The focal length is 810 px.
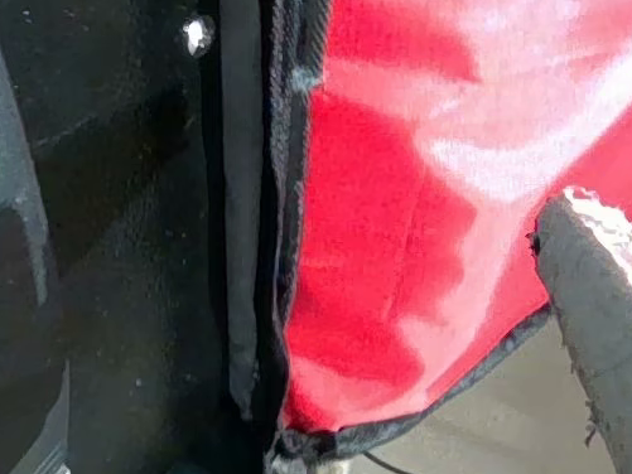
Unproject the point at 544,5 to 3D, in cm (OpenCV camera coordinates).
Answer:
(5.2, -5.4, 20.5)

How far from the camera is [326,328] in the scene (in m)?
0.244

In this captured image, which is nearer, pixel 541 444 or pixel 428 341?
pixel 428 341

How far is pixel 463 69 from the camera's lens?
20.4cm

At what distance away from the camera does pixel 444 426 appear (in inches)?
22.82

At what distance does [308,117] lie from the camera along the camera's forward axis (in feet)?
0.618

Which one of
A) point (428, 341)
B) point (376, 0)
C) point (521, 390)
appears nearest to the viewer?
point (376, 0)

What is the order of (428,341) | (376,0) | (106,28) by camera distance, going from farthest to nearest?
(428,341), (376,0), (106,28)

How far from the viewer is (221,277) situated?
0.220m

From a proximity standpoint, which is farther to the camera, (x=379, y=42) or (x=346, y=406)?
(x=346, y=406)

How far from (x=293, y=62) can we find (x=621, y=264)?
9.0 cm

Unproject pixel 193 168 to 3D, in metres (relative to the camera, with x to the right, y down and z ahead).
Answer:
(-0.029, -0.016, 0.188)

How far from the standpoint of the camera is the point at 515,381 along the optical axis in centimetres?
50.7

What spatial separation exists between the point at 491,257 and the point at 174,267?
0.306ft

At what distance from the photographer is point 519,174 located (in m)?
0.232

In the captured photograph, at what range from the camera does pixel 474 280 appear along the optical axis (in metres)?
0.244

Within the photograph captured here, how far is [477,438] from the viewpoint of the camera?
0.562 metres

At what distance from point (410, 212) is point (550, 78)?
48 mm

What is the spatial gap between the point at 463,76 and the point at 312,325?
8.3 cm

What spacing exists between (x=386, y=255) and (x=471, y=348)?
0.187 feet

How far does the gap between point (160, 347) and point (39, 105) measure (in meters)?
0.089

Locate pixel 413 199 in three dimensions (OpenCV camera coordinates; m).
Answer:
(0.024, -0.009, 0.219)

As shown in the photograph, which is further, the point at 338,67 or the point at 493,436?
the point at 493,436
